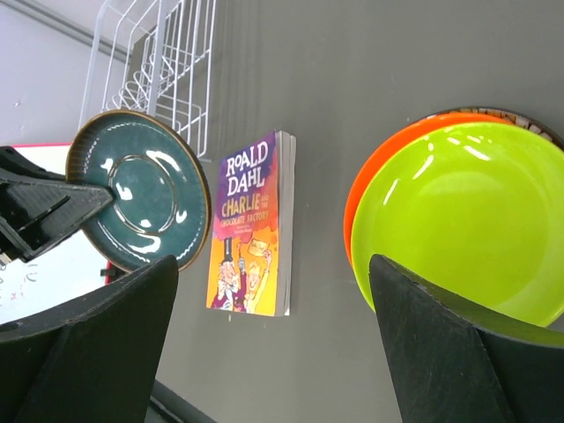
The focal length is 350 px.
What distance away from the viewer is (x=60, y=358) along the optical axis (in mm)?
68

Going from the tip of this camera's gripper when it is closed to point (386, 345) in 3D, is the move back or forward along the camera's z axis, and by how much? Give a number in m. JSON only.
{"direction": "back", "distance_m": 0.022}

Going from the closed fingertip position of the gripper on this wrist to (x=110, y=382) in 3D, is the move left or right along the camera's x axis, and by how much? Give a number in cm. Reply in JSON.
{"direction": "left", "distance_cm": 4.1}

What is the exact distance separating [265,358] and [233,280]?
0.091 metres

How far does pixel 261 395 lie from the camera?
354mm

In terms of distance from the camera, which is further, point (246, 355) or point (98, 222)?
point (246, 355)

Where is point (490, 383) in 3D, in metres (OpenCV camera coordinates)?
(0.040, 0.032, 0.065)

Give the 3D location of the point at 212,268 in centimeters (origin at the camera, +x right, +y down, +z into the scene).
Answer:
(-8.6, 6.7, 43.2)

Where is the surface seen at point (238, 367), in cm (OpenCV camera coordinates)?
(-4.9, 17.2, 38.5)

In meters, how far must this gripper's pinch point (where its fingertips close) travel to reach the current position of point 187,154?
0.142

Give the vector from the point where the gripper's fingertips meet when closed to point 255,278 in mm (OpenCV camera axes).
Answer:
(-25, 48, 220)

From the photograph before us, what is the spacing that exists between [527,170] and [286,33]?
13.50 inches

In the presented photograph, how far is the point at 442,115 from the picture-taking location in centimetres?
24.8

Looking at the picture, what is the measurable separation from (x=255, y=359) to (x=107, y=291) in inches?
11.92

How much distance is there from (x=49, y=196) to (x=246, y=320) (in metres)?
0.230

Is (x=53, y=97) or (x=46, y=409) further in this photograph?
(x=53, y=97)

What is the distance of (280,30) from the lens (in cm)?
45.0

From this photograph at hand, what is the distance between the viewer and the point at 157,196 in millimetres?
283

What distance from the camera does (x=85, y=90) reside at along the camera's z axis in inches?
31.90

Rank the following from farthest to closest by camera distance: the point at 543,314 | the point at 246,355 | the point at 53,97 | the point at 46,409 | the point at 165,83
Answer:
the point at 53,97 > the point at 165,83 > the point at 246,355 > the point at 543,314 > the point at 46,409

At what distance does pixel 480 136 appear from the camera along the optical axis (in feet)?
0.740

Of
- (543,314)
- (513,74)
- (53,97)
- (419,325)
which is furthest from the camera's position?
(53,97)

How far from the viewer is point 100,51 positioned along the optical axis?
0.870 meters

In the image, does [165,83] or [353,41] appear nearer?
[353,41]

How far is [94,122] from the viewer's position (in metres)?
0.266

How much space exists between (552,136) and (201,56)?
536 mm

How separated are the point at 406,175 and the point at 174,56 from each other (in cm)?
58.2
